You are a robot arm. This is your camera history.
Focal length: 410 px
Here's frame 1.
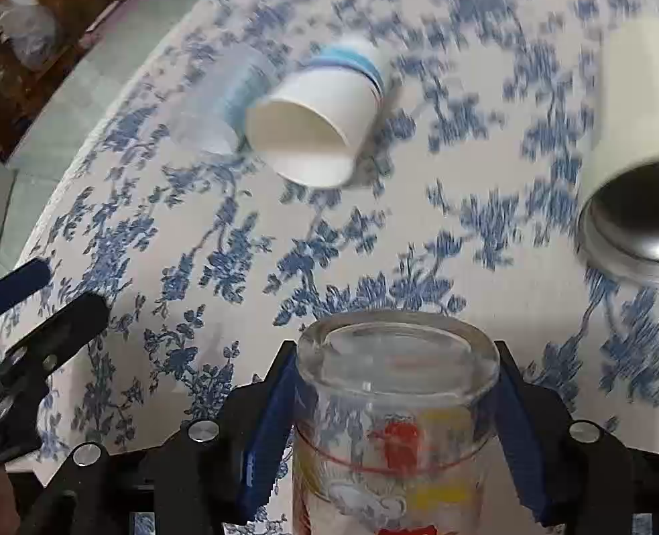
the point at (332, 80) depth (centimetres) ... 21.5
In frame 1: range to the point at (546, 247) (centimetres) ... 18.6
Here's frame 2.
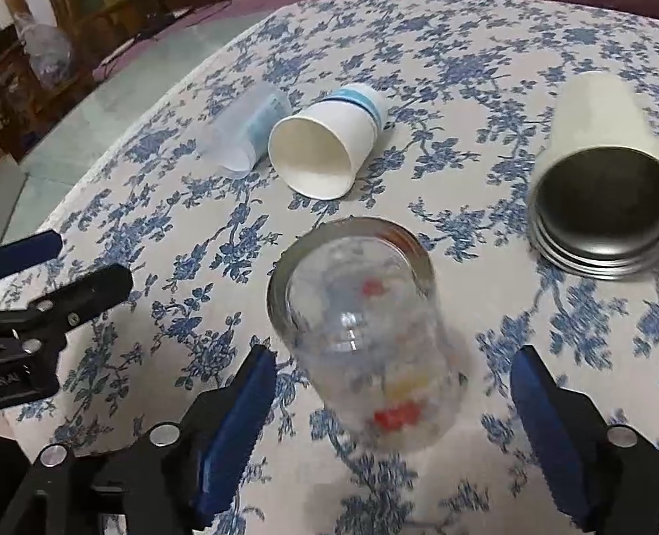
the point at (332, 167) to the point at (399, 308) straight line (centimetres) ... 19.3
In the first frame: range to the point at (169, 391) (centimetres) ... 23.2
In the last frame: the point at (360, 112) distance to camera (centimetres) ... 28.8
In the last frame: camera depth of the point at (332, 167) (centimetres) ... 29.0
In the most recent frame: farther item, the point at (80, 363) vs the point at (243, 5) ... point at (243, 5)
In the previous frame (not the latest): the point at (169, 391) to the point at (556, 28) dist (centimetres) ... 38.0
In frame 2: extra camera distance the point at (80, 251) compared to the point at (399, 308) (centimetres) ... 24.7
